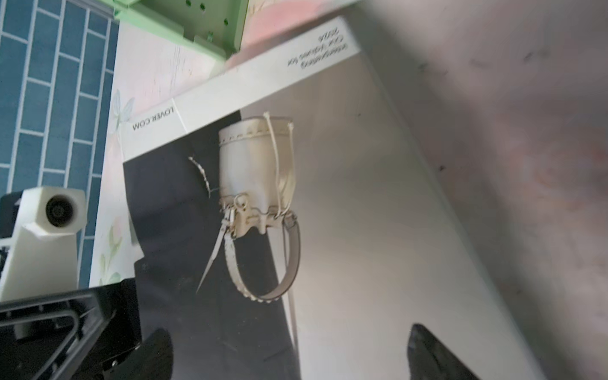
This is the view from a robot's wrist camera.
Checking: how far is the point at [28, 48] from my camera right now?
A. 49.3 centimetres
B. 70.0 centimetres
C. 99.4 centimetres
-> A
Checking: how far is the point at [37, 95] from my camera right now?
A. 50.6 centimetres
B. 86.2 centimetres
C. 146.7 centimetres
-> A
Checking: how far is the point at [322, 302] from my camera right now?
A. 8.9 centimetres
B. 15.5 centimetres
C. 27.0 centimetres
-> B
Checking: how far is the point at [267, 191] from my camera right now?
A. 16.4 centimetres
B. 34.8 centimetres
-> A
